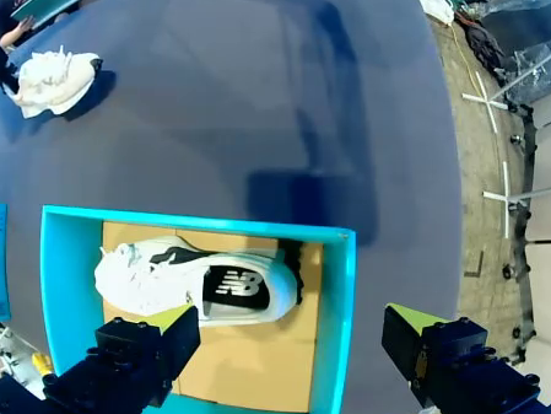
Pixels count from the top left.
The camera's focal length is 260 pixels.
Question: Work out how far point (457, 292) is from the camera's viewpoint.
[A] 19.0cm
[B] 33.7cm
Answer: B

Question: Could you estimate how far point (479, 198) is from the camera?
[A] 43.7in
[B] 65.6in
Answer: A

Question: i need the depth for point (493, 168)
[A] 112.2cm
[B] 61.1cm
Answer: A

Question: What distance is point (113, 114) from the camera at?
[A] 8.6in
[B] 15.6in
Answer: B

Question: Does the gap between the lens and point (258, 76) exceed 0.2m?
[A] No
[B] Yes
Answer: B

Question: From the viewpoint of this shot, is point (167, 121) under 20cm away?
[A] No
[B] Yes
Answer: A

